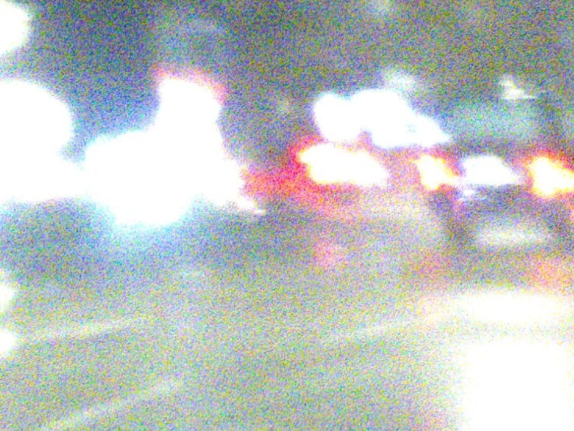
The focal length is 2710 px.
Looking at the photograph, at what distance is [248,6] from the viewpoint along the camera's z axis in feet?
149

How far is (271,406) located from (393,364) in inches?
100

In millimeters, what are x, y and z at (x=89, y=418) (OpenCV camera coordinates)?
(-1038, 1060, 14212)

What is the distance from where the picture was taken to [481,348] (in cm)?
1836

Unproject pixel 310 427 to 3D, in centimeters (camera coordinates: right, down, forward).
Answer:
(12, 108, 1398)

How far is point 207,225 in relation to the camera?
1793 inches

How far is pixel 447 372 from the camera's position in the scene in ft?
55.4

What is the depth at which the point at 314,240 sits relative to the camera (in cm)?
4552

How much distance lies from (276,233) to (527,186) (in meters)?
12.9

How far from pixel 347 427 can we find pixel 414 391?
195 cm

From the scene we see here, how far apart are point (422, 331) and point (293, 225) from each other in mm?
25868

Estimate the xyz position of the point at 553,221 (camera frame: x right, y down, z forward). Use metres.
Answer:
(3.26, 0.08, 33.22)

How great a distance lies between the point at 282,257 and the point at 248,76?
308 centimetres

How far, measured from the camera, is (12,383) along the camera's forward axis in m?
16.0

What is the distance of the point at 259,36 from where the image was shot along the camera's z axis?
45416mm

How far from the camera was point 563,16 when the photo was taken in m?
46.0

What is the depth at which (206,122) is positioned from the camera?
45.5 metres

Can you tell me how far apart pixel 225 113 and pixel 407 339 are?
2692cm
